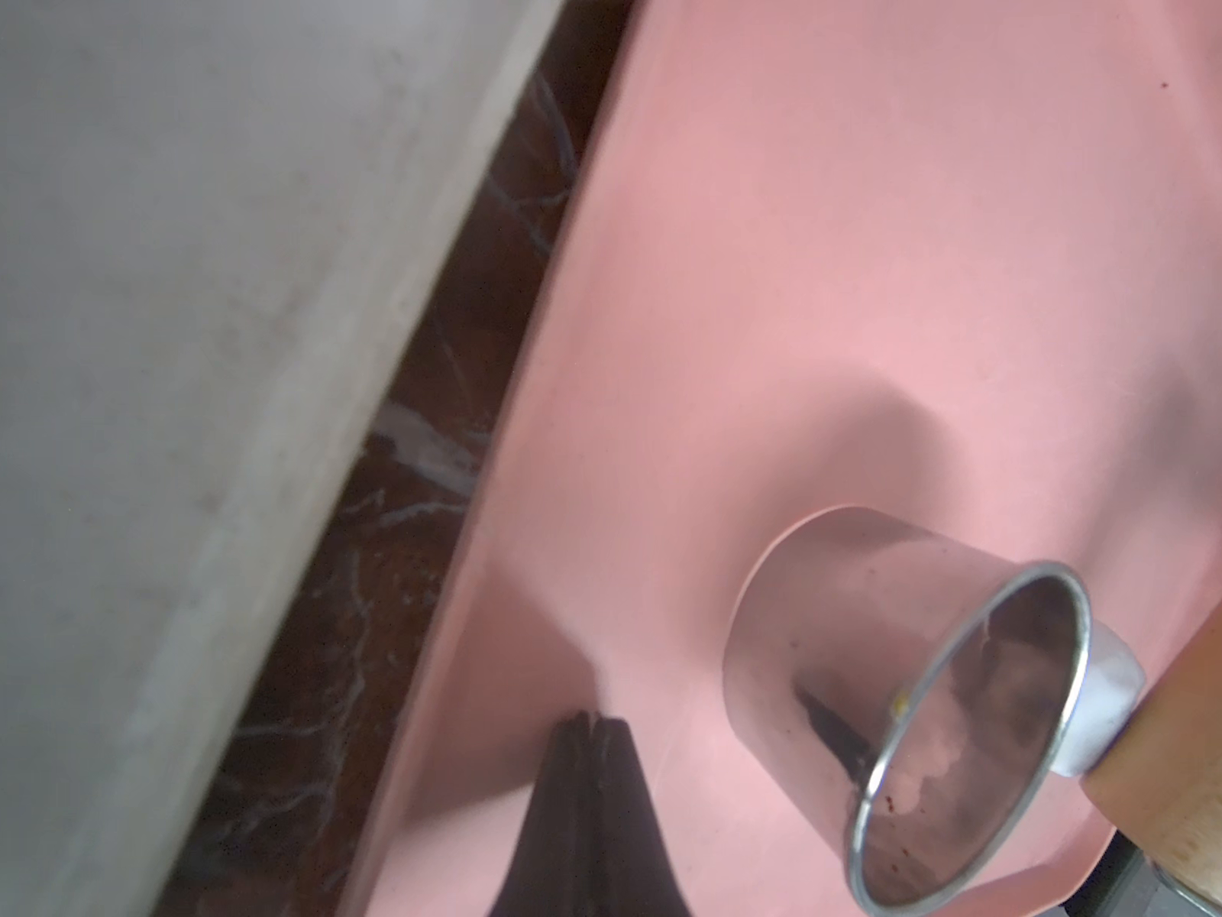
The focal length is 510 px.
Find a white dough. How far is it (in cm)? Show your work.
Pixel: (1105, 715)
Edges: (1085, 773), (1123, 643)
Span in pixels = √((1123 − 1085)² + (773 − 643)²) = 135 px
True span ≈ 4.0 cm
Distance from the camera = focal length × true span ÷ span in pixels = 510 × 4.0 ÷ 135 = 15.1 cm
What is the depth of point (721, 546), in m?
0.10
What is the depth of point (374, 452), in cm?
7.1
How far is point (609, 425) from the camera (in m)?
0.08
